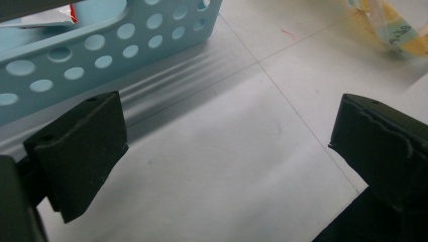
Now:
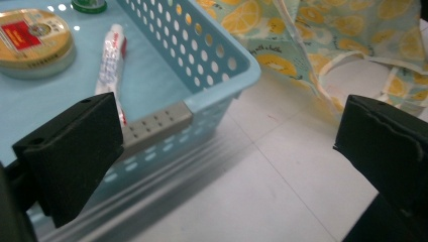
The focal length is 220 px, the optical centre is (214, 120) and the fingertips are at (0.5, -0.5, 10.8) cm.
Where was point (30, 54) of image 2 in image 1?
out of view
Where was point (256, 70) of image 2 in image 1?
out of view
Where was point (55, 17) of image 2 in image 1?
out of view
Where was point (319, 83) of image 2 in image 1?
out of view
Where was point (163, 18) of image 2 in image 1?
out of view
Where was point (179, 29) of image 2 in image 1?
out of view
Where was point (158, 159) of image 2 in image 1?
[122, 73]
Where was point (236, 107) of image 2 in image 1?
[239, 16]
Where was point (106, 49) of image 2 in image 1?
out of view
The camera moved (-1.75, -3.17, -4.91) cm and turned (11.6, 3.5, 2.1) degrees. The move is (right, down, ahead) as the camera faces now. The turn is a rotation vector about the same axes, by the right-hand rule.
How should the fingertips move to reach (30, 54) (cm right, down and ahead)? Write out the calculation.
In image 1: out of view, so can't triangulate
Depth by eye ≈ 18.4 cm
Right of the camera ≈ -15.5 cm
Down from the camera ≈ -5.7 cm
Offset = (right, down, depth) - fingertips = (-15.5, -5.7, 18.4) - (0.5, -0.5, 10.8) = (-16.0, -5.2, 7.6) cm
Between the fingers? no
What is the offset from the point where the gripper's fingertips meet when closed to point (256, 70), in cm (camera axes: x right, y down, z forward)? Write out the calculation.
In image 1: out of view, so can't triangulate
Depth by eye ≈ 14.6 cm
Right of the camera = (x - centre x) × depth / focal length = (256 - 214) × 14.6 / 220 = 2.8 cm
Down from the camera = (y - centre y) × depth / focal length = (70 - 120) × 14.6 / 220 = -3.3 cm
Offset = (right, down, depth) - fingertips = (2.8, -3.3, 14.6) - (0.5, -0.5, 10.8) = (2.3, -2.8, 3.8) cm
Between the fingers? no
